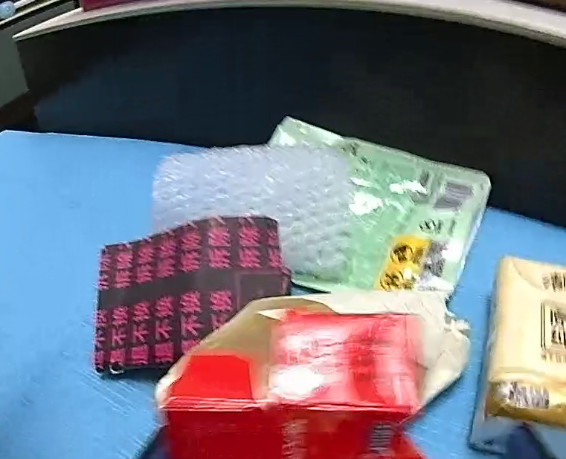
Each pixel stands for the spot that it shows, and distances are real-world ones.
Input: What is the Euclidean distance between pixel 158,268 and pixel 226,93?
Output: I'd say 5.5 inches.
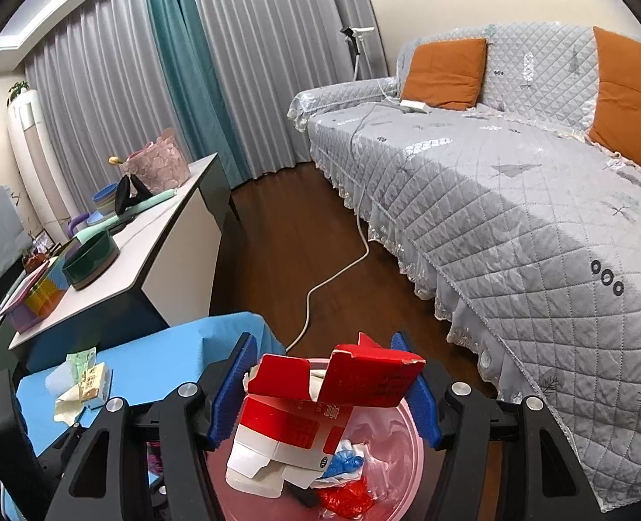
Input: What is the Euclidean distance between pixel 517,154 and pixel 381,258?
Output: I'd say 23.3 inches.
